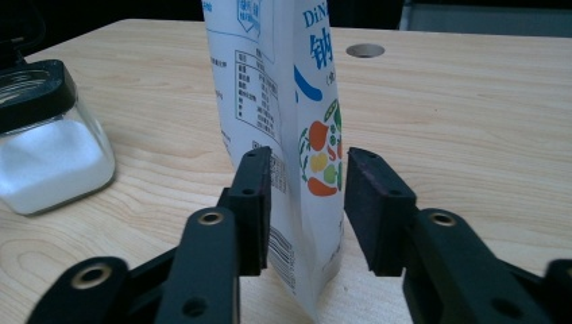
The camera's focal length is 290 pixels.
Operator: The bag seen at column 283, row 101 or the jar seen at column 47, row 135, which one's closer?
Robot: the bag
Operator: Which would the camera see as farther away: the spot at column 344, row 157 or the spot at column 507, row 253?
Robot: the spot at column 344, row 157
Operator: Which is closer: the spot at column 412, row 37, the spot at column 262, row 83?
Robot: the spot at column 262, row 83
